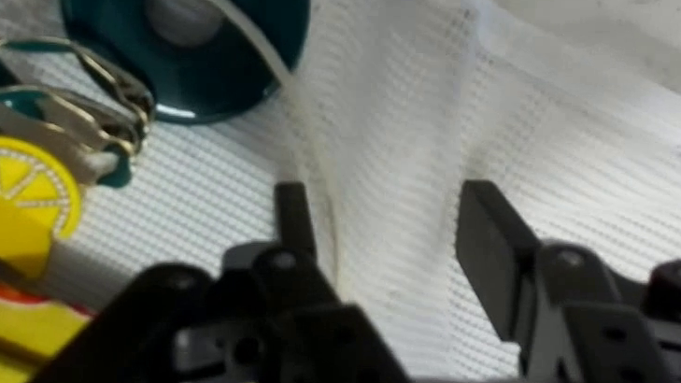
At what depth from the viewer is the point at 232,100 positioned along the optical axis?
0.515 ft

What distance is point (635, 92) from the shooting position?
0.176 m

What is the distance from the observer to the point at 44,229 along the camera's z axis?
164mm

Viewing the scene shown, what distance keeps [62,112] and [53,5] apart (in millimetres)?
25

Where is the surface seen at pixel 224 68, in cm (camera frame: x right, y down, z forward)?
(-2.7, -2.8, 15.5)

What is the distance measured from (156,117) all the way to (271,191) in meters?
0.034

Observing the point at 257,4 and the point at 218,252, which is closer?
the point at 257,4

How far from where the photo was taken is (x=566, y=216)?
0.597 feet

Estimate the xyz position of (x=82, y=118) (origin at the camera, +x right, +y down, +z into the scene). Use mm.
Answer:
(-62, -17, 157)

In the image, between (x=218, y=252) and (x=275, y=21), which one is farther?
(x=218, y=252)

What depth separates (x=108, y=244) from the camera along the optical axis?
0.556 feet

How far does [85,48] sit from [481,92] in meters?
0.096

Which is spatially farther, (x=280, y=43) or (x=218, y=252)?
(x=218, y=252)

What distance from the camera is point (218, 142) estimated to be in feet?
0.548

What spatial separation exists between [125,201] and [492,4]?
102 millimetres

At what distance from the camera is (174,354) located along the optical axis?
0.108 m

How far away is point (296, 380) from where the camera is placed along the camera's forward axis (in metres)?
0.100

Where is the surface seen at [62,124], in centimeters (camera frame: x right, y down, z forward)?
(-6.7, -1.6, 15.7)

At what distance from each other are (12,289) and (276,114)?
0.260 feet

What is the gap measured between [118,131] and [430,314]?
3.64 inches

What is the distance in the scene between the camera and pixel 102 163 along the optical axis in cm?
16.1
